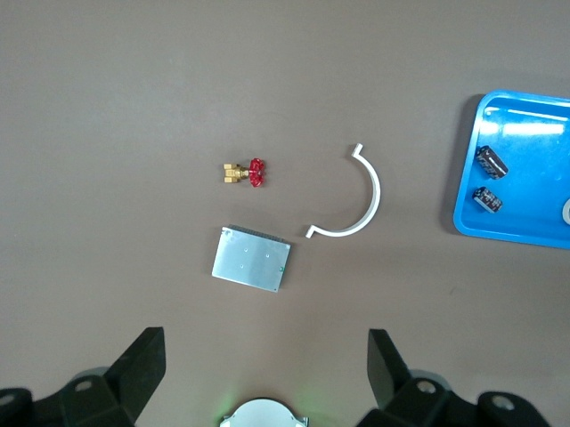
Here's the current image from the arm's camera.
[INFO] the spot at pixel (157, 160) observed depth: 0.654 m
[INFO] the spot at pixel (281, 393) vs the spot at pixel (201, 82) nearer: the spot at pixel (201, 82)
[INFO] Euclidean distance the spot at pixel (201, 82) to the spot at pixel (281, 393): 0.654 m
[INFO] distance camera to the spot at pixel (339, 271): 0.691 m
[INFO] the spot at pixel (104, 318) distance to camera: 0.712 m
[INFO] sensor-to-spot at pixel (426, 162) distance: 0.652 m
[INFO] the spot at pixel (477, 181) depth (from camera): 0.655 m
